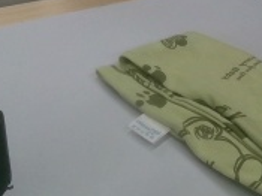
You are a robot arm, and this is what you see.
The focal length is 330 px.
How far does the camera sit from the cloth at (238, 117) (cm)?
24.2 centimeters
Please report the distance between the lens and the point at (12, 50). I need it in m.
0.327 meters
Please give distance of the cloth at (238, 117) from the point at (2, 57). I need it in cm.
22.4 centimeters
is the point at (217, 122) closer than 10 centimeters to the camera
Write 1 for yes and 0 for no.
0
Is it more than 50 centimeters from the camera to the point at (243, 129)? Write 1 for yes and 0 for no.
0
